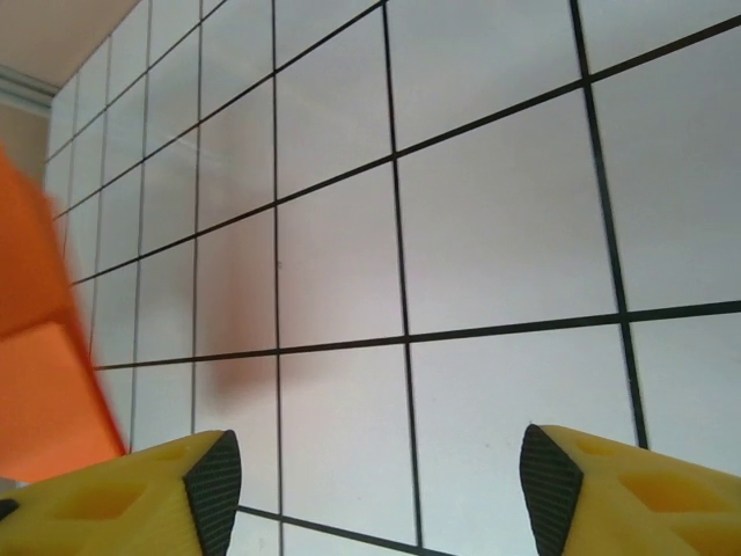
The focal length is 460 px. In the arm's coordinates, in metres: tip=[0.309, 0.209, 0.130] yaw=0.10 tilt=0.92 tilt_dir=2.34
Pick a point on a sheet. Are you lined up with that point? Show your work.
Sheet: at (35, 349)
Where the gripper would land if lowered straight down: (566, 413)
Gap right in the picture ~ -0.166 m
Gap up in the picture ~ 0.028 m
Picture right, in the arm's axes = (cos(yaw), sin(yaw)) = (cos(0.10), sin(0.10)) = (0.995, 0.100)
Picture up, in the arm's axes = (-sin(yaw), cos(yaw)) = (-0.100, 0.995)
Move = gap right * picture right + gap up * picture up = -0.166 * (0.995, 0.100) + 0.028 * (-0.100, 0.995) = (-0.168, 0.011) m
Target = tip + move = (0.309, 0.209) + (-0.168, 0.011) = (0.141, 0.220) m
Distance to move = sqrt((-0.168)**2 + 0.011**2) = 0.168 m
Lined up (within 0.02 m)? 0.168 >= 0.02, so no
